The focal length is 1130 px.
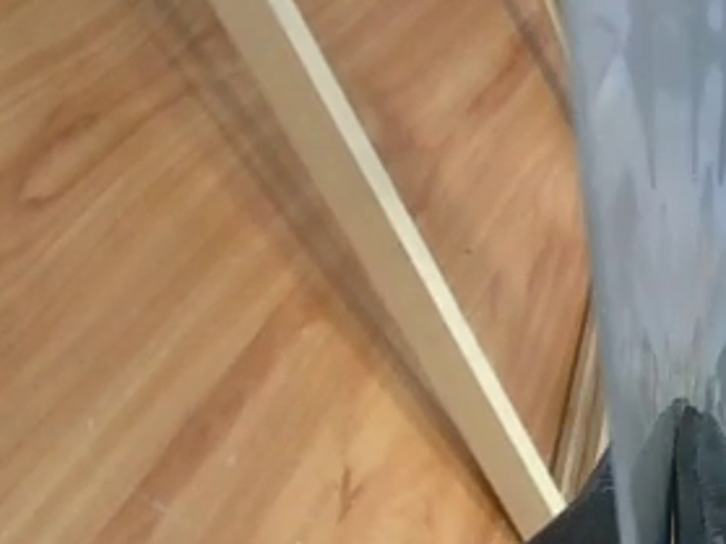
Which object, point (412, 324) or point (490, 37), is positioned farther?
point (490, 37)

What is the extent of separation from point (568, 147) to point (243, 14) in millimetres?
372

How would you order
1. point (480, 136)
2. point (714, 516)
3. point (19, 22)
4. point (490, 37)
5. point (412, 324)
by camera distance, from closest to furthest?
point (714, 516) < point (19, 22) < point (412, 324) < point (480, 136) < point (490, 37)

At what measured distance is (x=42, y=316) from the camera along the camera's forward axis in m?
0.358

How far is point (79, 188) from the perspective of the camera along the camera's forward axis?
385 mm

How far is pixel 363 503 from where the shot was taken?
448 mm

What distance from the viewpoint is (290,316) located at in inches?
17.62

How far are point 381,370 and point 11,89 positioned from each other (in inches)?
7.18

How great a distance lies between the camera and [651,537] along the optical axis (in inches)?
3.67

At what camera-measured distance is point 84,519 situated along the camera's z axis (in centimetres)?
34.7

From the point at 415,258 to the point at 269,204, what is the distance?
5.9cm

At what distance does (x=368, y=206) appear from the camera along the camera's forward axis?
1.434 ft

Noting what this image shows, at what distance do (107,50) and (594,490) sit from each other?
1.104ft

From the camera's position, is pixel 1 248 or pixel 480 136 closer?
pixel 1 248

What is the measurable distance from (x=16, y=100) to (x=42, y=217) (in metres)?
0.037

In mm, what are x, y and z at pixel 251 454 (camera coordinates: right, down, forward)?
(-35, 63, 410)

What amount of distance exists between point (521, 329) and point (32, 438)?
312 mm

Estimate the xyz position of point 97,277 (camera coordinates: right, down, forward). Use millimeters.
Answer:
(-77, 2, 378)

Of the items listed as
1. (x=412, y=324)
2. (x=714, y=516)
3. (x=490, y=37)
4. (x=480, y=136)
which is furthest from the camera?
(x=490, y=37)

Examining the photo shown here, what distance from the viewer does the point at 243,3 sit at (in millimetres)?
399

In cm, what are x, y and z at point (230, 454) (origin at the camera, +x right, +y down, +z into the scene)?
(-4.1, 6.1, 40.0)

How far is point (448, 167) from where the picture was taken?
588 millimetres

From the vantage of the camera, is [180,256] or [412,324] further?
[412,324]
